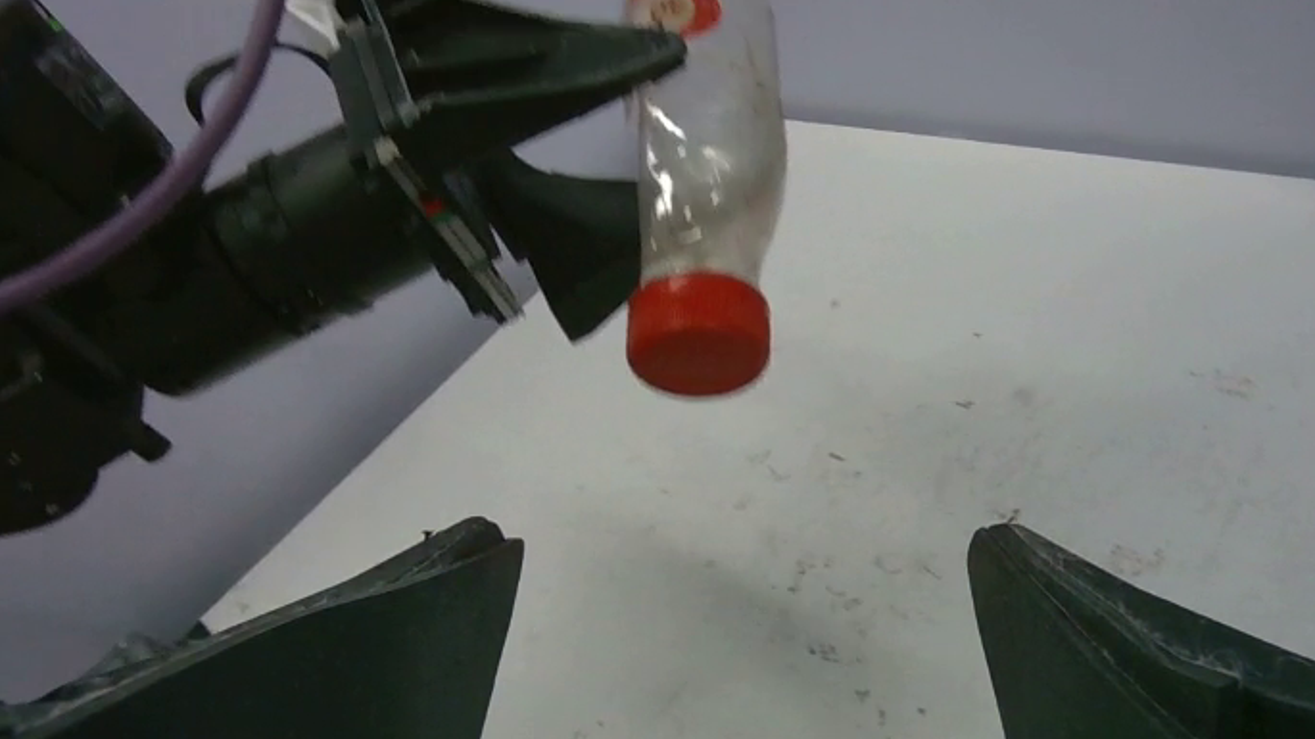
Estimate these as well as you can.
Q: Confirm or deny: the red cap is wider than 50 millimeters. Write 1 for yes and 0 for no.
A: 0
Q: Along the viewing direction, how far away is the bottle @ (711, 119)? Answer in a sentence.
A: Its depth is about 239 millimeters.
